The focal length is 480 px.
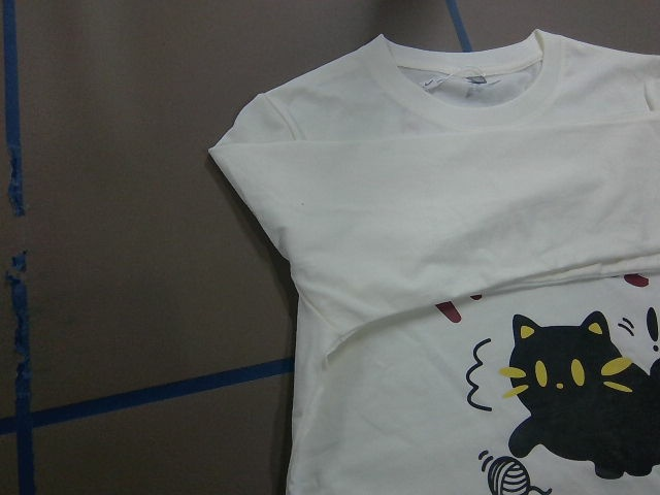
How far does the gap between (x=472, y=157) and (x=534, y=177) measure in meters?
0.057

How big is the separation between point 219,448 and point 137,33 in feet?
1.120

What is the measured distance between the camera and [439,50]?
0.454m

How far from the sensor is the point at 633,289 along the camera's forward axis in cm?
40.1

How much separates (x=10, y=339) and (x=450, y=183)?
0.348 metres

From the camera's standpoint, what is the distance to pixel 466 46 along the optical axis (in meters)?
0.460

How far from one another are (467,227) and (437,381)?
128 mm

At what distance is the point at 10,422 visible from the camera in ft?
0.994

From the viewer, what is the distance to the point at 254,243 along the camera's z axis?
1.199ft

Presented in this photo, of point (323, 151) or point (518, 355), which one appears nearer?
point (518, 355)

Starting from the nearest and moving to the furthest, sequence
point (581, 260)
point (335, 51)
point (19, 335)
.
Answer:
1. point (19, 335)
2. point (581, 260)
3. point (335, 51)

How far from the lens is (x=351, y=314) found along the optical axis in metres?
0.357

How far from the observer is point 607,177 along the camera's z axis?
435mm

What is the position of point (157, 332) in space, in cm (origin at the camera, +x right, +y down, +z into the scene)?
(-12.0, 5.7, 33.4)

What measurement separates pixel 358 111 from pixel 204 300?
0.208m

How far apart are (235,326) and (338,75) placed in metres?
0.238

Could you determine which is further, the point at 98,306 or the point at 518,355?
the point at 518,355

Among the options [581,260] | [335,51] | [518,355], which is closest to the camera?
[518,355]

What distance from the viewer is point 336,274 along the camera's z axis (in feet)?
1.197

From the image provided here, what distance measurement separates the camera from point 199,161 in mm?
380

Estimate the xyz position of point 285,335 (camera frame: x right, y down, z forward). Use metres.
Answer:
(-0.033, 0.062, 0.347)

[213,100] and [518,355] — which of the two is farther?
[213,100]

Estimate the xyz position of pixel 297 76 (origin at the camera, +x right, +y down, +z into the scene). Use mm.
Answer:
(-29, -152, 420)
